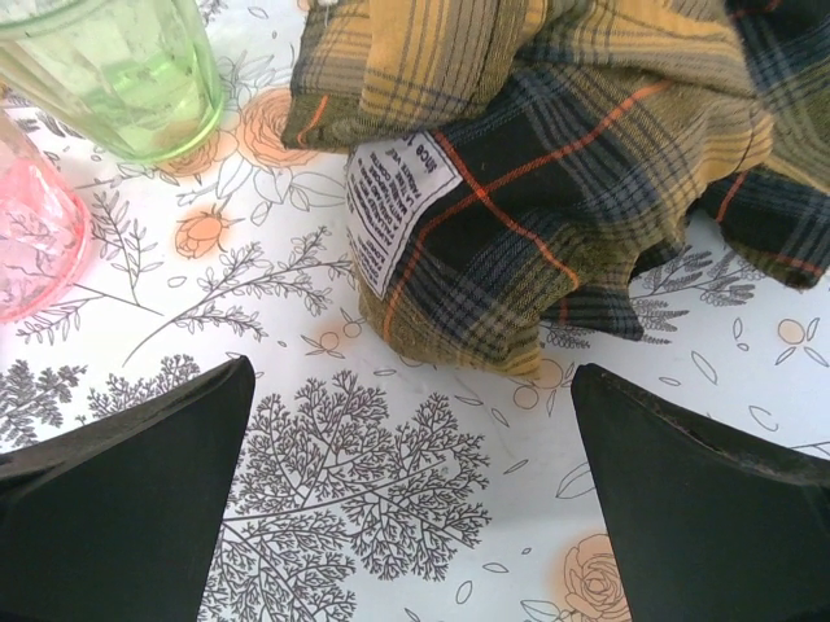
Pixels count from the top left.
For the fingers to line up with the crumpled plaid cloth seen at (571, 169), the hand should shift 4.0 centimetres right.
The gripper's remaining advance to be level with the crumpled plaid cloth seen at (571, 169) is 2.8 centimetres.
